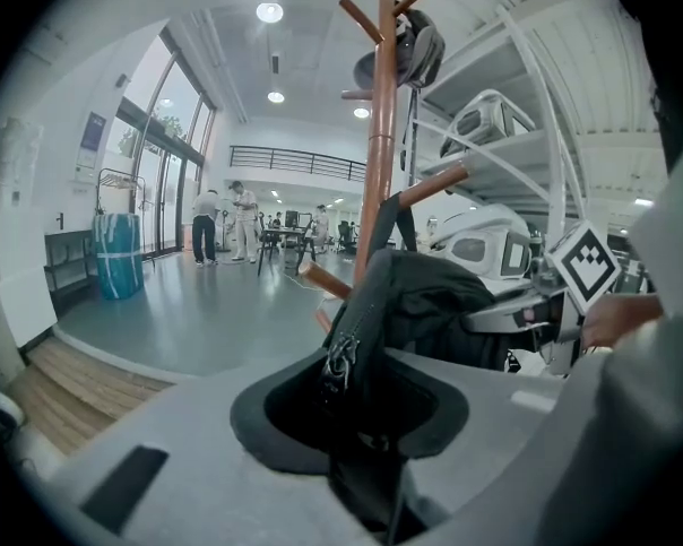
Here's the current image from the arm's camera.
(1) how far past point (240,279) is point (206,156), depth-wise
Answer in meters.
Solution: 1.14m
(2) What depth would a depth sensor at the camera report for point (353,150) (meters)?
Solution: 5.19m
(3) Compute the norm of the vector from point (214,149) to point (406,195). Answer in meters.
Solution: 6.31m
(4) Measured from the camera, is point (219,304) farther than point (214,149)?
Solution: no
